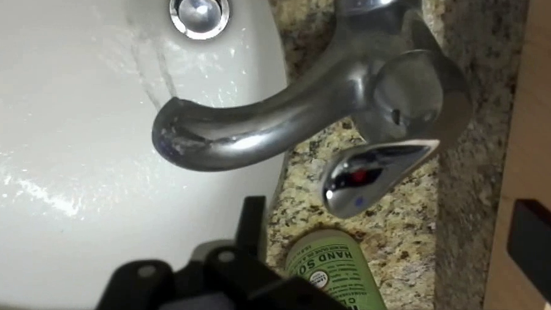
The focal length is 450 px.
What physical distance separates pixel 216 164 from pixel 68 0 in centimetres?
24.2

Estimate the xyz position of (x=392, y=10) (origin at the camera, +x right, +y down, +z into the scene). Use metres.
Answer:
(0.067, -0.083, 0.253)

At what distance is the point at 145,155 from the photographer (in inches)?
17.88

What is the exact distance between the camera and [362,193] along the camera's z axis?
15.5cm

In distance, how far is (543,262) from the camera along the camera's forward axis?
13.2cm

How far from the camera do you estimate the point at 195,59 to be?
0.433 m

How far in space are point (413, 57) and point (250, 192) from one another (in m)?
0.212

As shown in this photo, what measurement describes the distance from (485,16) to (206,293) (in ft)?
0.701

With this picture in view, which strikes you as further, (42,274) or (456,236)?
(42,274)

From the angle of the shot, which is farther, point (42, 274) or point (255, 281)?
point (42, 274)

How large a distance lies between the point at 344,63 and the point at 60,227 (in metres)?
0.337

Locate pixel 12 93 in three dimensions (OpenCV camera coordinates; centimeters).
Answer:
(-22.3, -5.2, 40.0)

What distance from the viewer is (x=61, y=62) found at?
0.402 meters

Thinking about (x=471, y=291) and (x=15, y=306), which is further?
(x=15, y=306)

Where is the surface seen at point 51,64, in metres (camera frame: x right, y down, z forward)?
(-0.191, -0.078, 0.400)

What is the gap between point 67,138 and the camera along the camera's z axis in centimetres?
42.9

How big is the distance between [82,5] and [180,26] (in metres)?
0.080

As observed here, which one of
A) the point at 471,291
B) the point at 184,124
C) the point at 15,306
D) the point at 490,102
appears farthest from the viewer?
the point at 15,306

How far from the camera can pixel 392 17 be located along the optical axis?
0.822 feet

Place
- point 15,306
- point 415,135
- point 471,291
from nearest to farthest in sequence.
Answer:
point 415,135
point 471,291
point 15,306

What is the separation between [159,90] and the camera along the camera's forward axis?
1.430 feet

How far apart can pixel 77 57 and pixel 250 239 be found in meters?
0.340

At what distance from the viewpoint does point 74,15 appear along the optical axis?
38.8 cm
